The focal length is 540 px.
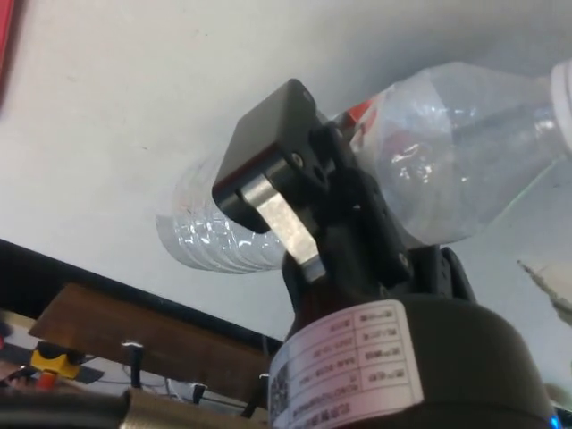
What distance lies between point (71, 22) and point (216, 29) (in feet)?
0.28

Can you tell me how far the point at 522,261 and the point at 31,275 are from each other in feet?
2.36

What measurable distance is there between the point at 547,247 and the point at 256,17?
278 mm

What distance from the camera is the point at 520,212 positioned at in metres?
0.38

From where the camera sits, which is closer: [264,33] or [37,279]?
[264,33]

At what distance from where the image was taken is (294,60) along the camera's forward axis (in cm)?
29.6

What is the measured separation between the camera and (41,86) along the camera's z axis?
0.35 metres

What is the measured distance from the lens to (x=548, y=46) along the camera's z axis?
260 millimetres

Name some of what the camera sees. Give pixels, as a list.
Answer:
- bottle (447, 171)

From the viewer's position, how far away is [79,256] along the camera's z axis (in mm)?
598

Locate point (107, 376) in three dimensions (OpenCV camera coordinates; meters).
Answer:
(-0.481, 0.407, 1.462)

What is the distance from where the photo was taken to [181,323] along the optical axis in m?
0.89

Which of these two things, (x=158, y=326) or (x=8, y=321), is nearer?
(x=158, y=326)

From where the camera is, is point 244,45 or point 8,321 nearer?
point 244,45

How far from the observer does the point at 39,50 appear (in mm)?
325

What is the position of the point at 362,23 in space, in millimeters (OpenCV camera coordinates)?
(36, -98, 268)

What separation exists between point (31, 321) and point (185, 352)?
1.167ft

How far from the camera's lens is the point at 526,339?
562 millimetres
